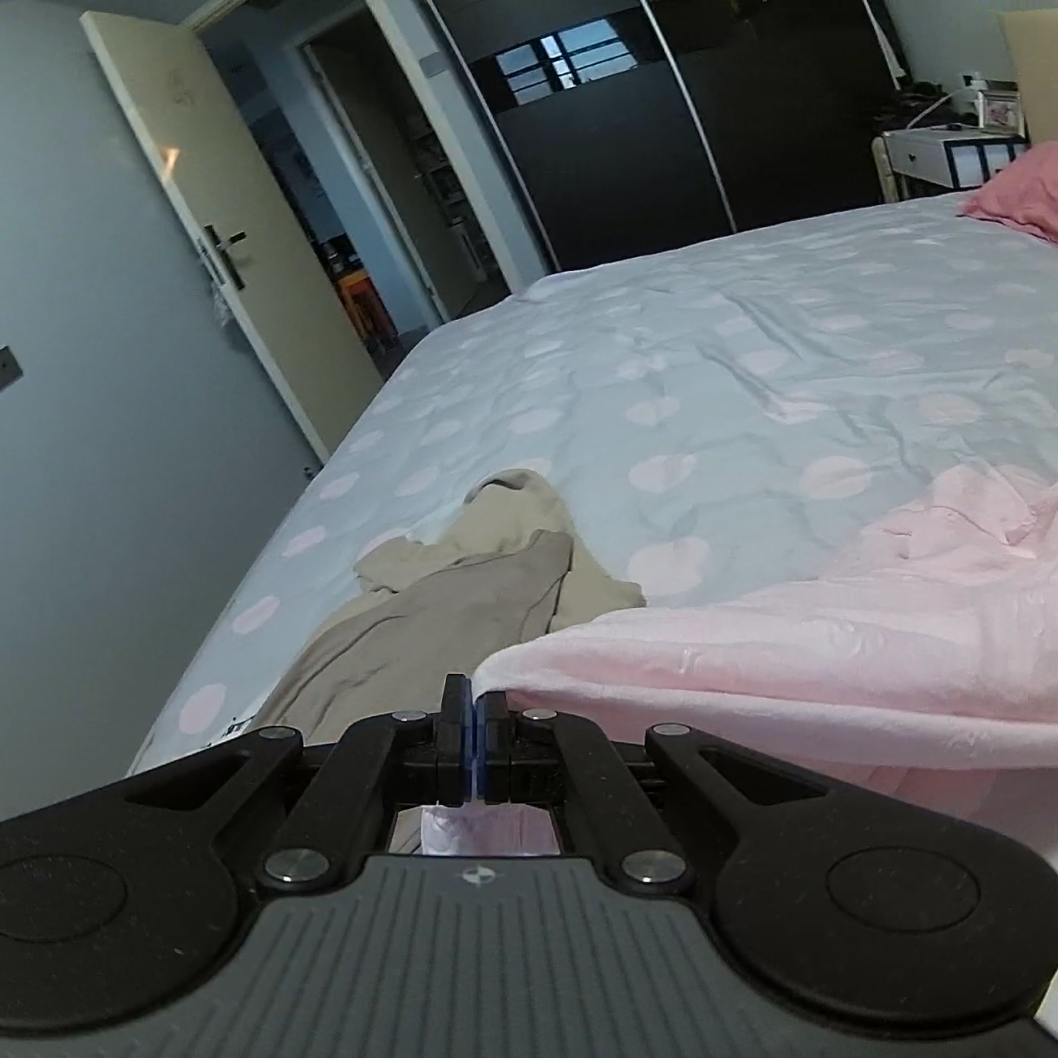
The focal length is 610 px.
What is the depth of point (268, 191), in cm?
209.6
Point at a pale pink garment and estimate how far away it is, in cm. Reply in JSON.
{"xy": [824, 684], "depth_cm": 13.6}
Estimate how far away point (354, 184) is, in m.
3.05
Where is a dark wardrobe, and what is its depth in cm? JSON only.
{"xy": [652, 126], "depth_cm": 181.7}
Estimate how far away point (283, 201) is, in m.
2.20
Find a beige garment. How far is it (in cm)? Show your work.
Pixel: (512, 574)
Endpoints: (276, 686), (574, 538)
Apparent size = sqrt((574 - 276)^2 + (686 - 538)^2) = 333 px
True size ≈ 27.1 cm
Depth = focal length * true size / apparent size = 610 * 27.1 / 333 = 49.6 cm
